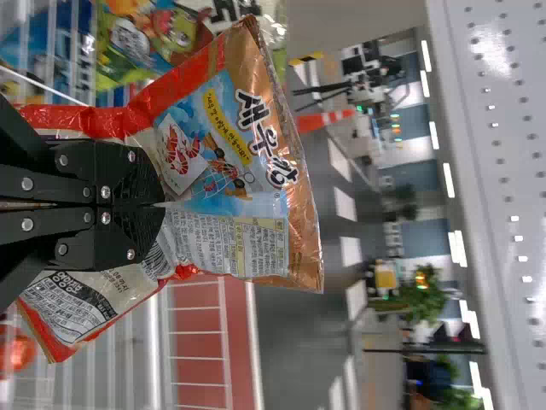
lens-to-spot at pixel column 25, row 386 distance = 39.5 centimeters.
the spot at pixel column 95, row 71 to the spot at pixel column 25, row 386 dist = 37.7 centimeters.
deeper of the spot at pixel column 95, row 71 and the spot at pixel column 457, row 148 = The spot at pixel column 95, row 71.
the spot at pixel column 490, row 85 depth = 28.8 centimeters.
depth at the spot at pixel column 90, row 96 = 41.5 centimeters.
